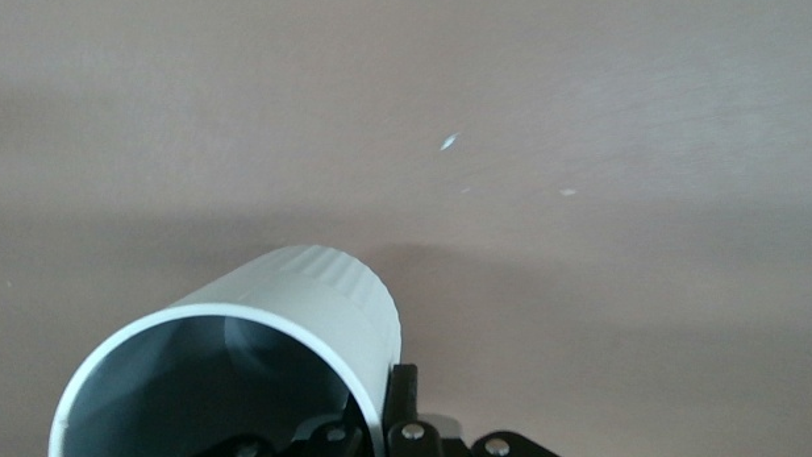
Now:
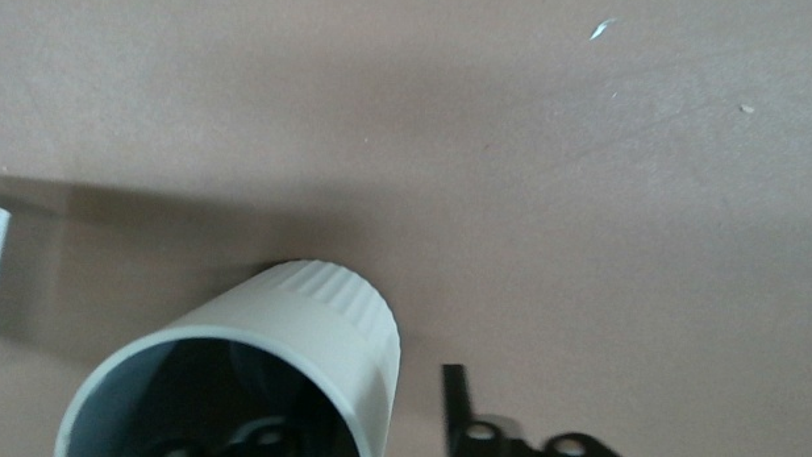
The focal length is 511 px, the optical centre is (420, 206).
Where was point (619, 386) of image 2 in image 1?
[495, 412]
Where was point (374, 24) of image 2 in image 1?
[281, 151]
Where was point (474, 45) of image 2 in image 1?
[357, 161]
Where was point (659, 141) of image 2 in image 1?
[504, 222]
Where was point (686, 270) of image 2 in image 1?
[536, 318]
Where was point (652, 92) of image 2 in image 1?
[494, 185]
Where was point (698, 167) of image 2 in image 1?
[536, 239]
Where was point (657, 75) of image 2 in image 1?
[497, 172]
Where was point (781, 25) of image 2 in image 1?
[585, 127]
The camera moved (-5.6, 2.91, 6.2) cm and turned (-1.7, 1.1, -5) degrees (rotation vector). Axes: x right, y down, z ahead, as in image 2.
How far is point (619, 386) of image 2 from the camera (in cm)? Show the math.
In image 1: (495, 412)
Lens distortion: small
Without the rotation = (495, 412) rotated by (1.7, -1.1, 5) degrees = (467, 399)
Shift in x = 467 - 619 = -152 px
Pixels from centre = 467 - 420 = 47 px
Depth = (focal length · move right - pixels from centre · move ahead) / shift = (511 · (-5.6) - 47 · 6.2) / (-152) = (-2861.6 - 291.4) / (-152) = -3153 / (-152) = 20.7 cm
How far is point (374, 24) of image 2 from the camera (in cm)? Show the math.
In image 1: (281, 151)
Lens distortion: small
Without the rotation = (281, 151) rotated by (1.7, -1.1, 5) degrees = (276, 123)
Shift in y = 123 - 24 = 99 px
Pixels from centre = 123 - 206 = -83 px
Depth = (focal length · move down - pixels from centre · move ahead) / shift = (511 · 2.91 - (-83) · 6.2) / 99 = (1487.01 - (-514.6)) / 99 = 2001.61 / 99 = 20.2 cm
